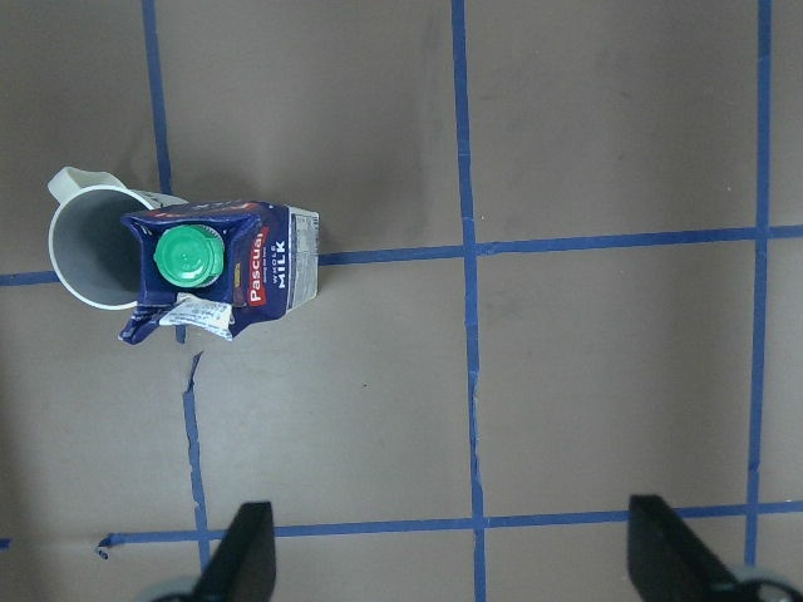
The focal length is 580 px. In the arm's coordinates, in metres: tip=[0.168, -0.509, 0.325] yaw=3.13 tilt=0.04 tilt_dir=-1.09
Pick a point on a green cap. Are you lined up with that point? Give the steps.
Green cap: at (188, 256)
Where the gripper would land: (428, 341)
Offset right in the picture ≈ -0.120 m
Offset up in the picture ≈ 0.074 m
Picture right, in the arm's axes = (cos(yaw), sin(yaw)) = (cos(3.13), sin(3.13)) = (-1.000, 0.012)
Picture up, in the arm's axes = (-sin(yaw), cos(yaw)) = (-0.012, -1.000)
Move = offset right · picture right + offset up · picture up = -0.120 · (-1.000, 0.012) + 0.074 · (-0.012, -1.000) = (0.119, -0.075) m
Target = tip + move = (0.168, -0.509) + (0.119, -0.075) = (0.287, -0.584) m
Length of the move = √(0.119² + (-0.075)²) = 0.141 m
Lined up (within 0.02 m)? 0.141 ≥ 0.02, so no
